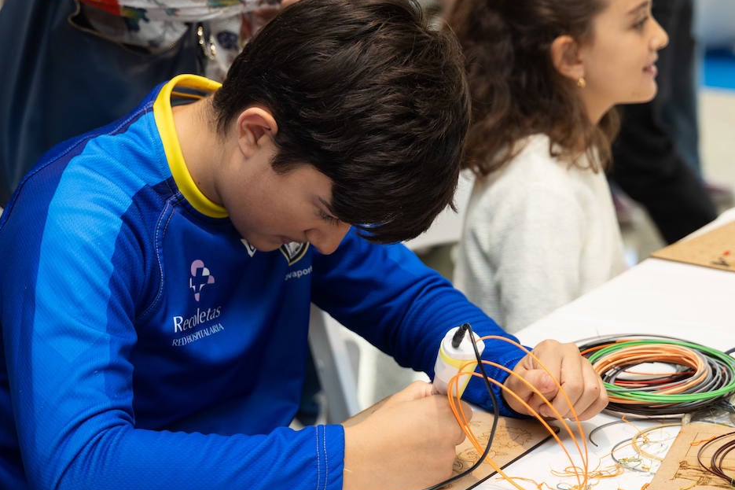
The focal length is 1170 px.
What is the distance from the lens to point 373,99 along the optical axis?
3.55ft

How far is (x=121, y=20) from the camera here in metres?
1.56

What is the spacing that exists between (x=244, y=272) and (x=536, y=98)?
2.52ft

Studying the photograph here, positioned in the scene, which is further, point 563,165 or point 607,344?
point 563,165

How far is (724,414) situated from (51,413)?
2.18 feet

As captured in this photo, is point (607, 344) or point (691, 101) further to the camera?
point (691, 101)

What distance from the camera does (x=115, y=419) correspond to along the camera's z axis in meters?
1.05

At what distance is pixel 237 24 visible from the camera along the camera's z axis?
166cm

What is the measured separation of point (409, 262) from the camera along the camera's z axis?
4.91 feet

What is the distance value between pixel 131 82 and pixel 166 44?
80 mm

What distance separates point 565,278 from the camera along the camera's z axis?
1734 mm

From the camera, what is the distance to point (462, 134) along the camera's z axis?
115 cm

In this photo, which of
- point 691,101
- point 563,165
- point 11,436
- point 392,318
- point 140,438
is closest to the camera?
point 140,438

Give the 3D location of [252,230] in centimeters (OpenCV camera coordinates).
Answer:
(-12, -2, 123)

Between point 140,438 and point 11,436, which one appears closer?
point 140,438

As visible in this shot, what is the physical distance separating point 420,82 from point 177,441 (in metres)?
0.40

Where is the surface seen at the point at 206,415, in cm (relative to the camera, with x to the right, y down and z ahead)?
(-18, 19, 133)

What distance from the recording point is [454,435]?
1.07 m

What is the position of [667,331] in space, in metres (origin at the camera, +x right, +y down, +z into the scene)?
(0.37, 0.11, 1.42)

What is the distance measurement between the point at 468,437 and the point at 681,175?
1.97 metres

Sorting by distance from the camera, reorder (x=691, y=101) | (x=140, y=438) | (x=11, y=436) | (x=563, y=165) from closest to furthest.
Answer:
(x=140, y=438) → (x=11, y=436) → (x=563, y=165) → (x=691, y=101)

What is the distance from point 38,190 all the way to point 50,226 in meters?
0.06

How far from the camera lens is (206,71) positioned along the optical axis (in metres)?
1.65
